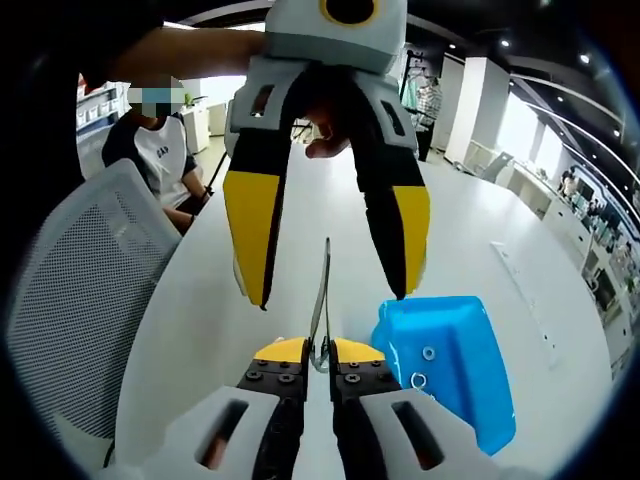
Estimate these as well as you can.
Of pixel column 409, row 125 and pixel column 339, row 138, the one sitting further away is pixel column 339, row 138.
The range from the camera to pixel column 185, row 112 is 220.8 centimeters.
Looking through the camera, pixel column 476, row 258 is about 30.2 centimeters away.
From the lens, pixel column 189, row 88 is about 285.5 centimeters away.
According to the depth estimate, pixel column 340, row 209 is 36.3 centimeters from the camera.
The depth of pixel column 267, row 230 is 7.6 centimeters.
